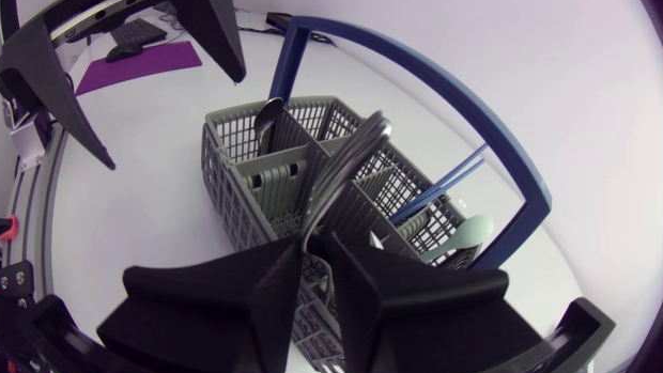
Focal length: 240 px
Which sits further from the lens, pixel x=481, y=28 or pixel x=328, y=61? Pixel x=328, y=61 is more distant.
Estimate how far from the lens pixel x=265, y=21 is. (in millimetres) Approximately 934 mm.
Given 200 mm, is pixel x=181, y=52 nearer the camera than that? Nope.
Pixel x=438, y=177 vs pixel x=376, y=56: is the first one nearer the camera? Yep.
What's the depth of pixel x=148, y=350 in this frame in millimetres? Around 26 mm.
Next, the distance between pixel x=438, y=177 and pixel x=148, y=350. (in millimetres) About 477 mm, straight-line.
Estimate, in the real 3D scene, the distance from pixel x=376, y=56 to pixel x=481, y=28. (in millimetres) About 392 mm, straight-line.
